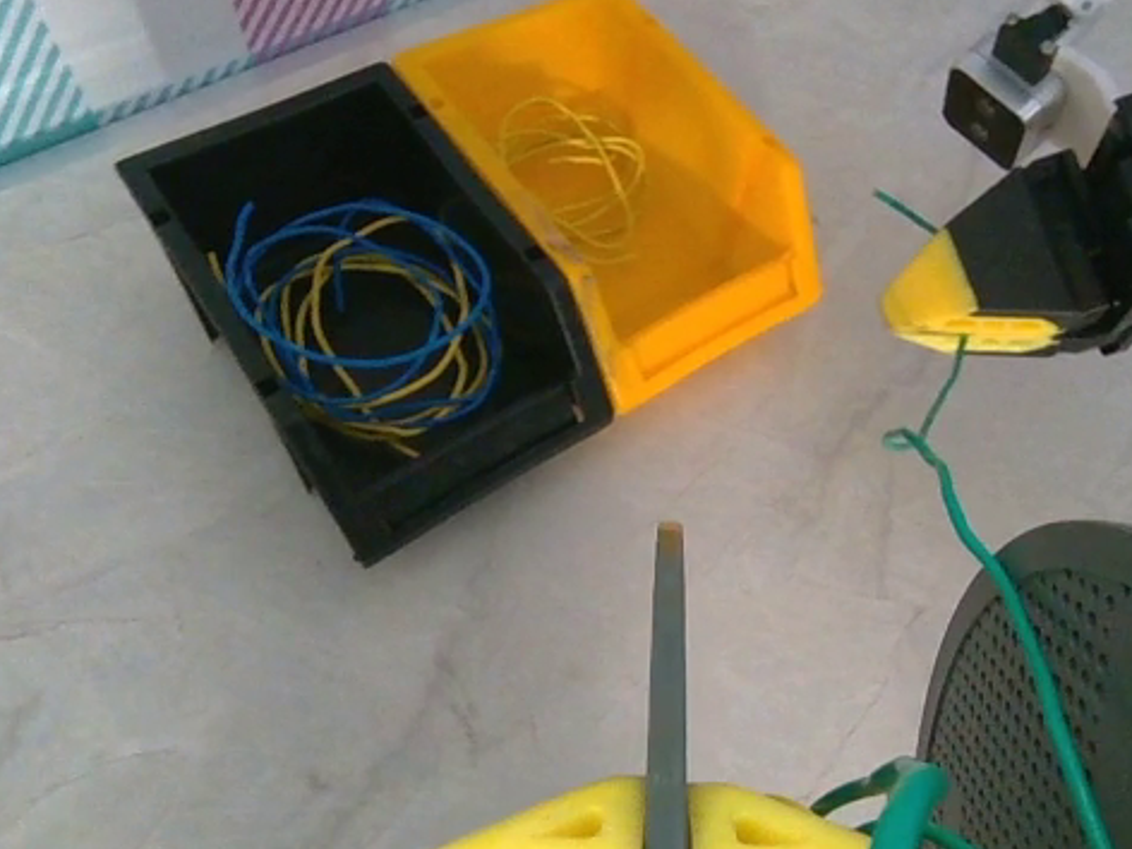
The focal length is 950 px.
> Which side edge of the frame is the black bin seen at (351, 140) farthest from: left or right?
Right
> In an unaltered print of this photo, which half, right or left, should you tell a friend to check for the part of the black bin seen at (351, 140)?
Left
